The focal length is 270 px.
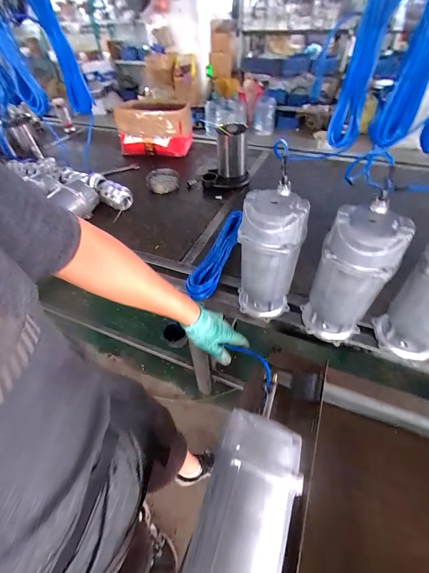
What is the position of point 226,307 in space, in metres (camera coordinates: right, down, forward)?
(0.034, 0.057, 0.720)

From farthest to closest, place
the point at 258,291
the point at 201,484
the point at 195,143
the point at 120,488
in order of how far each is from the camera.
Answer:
the point at 195,143, the point at 201,484, the point at 258,291, the point at 120,488

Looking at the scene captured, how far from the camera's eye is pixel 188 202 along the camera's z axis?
44.48 inches

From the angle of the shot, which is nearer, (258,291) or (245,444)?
(245,444)

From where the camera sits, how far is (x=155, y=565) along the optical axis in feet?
3.095

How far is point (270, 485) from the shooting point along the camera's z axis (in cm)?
36.4

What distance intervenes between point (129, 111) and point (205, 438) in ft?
5.275

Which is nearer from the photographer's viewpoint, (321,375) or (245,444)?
(245,444)

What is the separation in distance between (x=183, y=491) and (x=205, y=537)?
902mm

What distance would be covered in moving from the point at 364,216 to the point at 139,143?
4.221ft

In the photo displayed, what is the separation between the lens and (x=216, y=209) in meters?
1.057

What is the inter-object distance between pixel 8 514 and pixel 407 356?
70.6 cm

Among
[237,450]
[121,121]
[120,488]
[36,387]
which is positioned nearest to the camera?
[36,387]

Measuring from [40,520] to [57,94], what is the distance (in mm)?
2255

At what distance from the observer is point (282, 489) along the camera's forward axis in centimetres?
36.6

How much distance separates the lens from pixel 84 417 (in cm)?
28.0

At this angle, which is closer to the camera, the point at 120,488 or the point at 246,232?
the point at 120,488

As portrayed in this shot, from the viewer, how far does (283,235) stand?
1.637 ft

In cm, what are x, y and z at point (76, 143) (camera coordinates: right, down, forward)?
(-96.7, -99.9, 186.9)

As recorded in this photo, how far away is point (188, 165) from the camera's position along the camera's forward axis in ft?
4.412

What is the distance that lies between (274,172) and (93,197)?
88.8 centimetres

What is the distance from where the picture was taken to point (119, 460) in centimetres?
34.9

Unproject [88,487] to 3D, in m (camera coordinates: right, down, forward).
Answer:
(-0.138, 0.221, 0.293)
